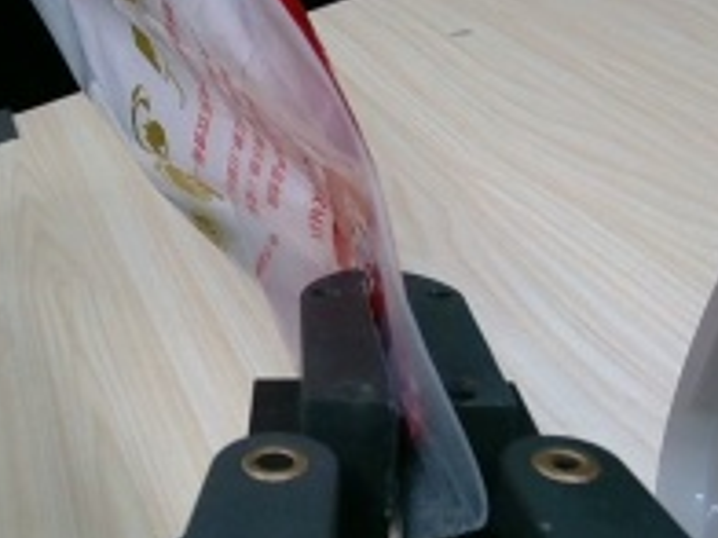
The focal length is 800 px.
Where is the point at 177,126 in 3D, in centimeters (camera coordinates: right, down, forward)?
(-3.8, -3.0, 16.5)

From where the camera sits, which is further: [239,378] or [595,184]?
[595,184]

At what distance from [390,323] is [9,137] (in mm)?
504

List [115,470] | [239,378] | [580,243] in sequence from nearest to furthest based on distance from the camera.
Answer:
1. [115,470]
2. [239,378]
3. [580,243]

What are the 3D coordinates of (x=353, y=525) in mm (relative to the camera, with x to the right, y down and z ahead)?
(-1, 26, 81)

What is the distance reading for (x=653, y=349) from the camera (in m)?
0.331

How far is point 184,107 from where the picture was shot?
16.1 centimetres

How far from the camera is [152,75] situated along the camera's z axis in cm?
16.1

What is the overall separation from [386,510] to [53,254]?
1.260 ft

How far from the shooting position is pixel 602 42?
1.715ft

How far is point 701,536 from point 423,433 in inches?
4.05

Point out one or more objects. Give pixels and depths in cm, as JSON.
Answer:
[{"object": "pouch", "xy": [210, 89], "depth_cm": 15.0}]

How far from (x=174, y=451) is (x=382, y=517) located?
253 millimetres

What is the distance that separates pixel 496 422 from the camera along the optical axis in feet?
0.274

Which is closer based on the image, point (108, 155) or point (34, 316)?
point (34, 316)

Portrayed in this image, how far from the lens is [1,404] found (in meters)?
0.346

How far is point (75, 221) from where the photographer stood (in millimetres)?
443

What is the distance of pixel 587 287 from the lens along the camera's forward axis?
14.25 inches
